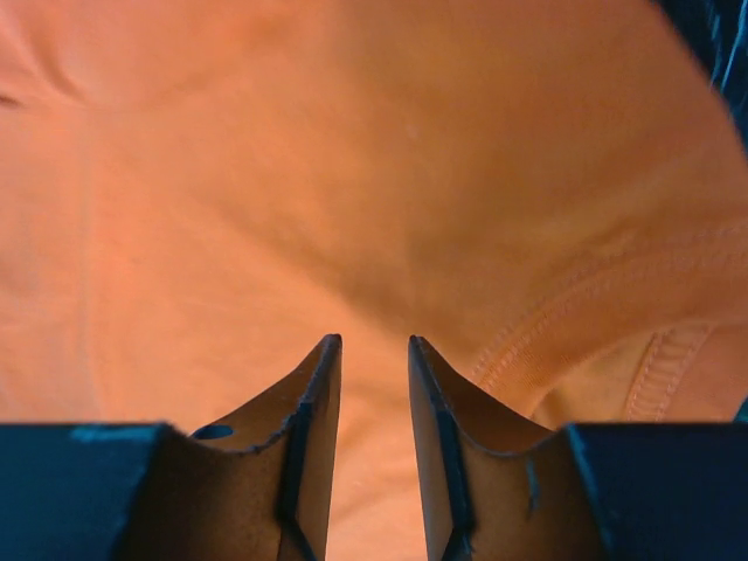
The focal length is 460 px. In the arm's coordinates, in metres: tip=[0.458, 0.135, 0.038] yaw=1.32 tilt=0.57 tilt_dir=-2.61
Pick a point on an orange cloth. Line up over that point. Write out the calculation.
Orange cloth: pixel (507, 180)
Going straight down, the gripper lands at: (404, 305)
Offset right in the picture ≈ 0.032 m
Offset up in the picture ≈ 0.051 m
Picture right, in the arm's axes = (cos(yaw), sin(yaw)) = (cos(1.32), sin(1.32)) = (0.248, 0.969)
Picture up, in the arm's axes = (-sin(yaw), cos(yaw)) = (-0.969, 0.248)
Move = offset right × picture right + offset up × picture up = 0.032 × (0.248, 0.969) + 0.051 × (-0.969, 0.248) = (-0.041, 0.044) m
Target = tip + move = (0.458, 0.135) + (-0.041, 0.044) = (0.417, 0.179) m
Length of the move = √((-0.041)² + 0.044²) = 0.060 m
Lined up before moving (within 0.02 m)? 0.060 ≥ 0.02, so no
